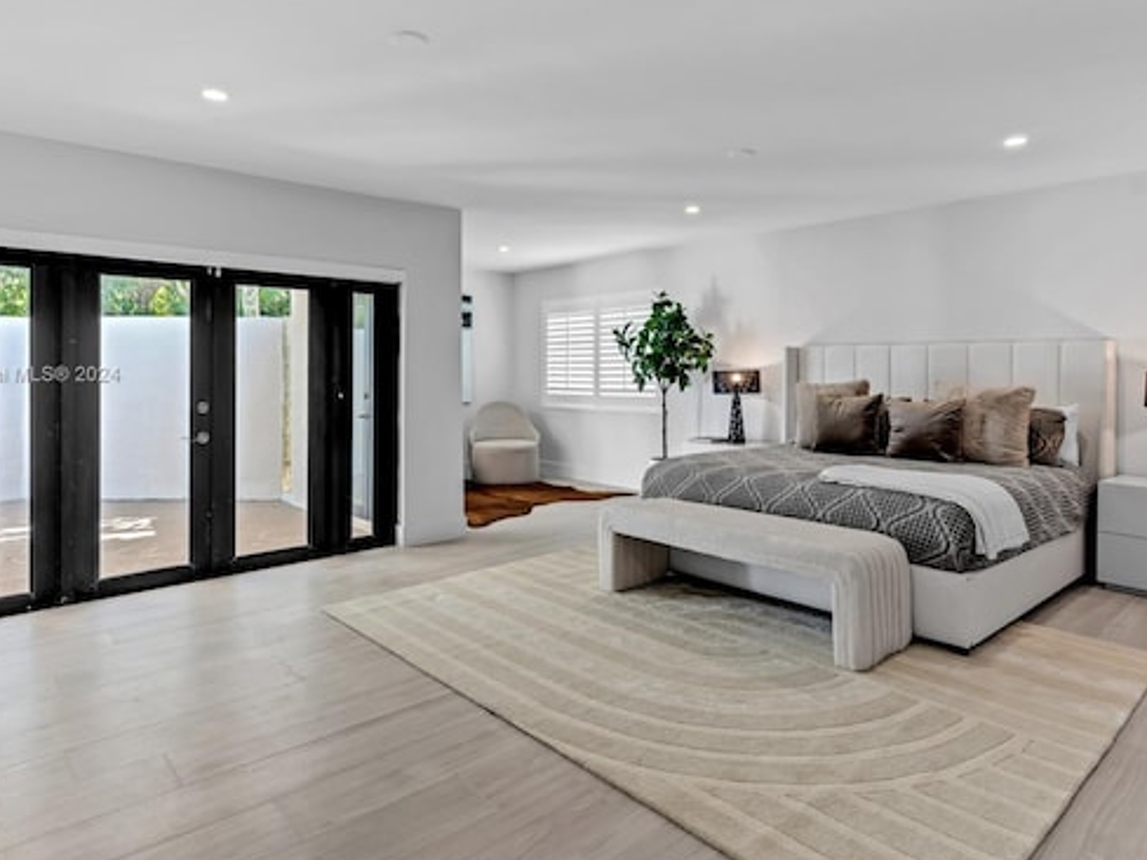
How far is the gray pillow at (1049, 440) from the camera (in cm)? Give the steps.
Opposite edges: (1048, 407), (1043, 465)
Actual span: about 36.6 cm
Span in the image = sqrt((1048 - 1043)^2 + (465 - 407)^2) = 58 px
Focal length: about 740 px
Distance from the camera = focal length * actual span / span in the image = 740 * 36.6 / 58 = 467.0 cm
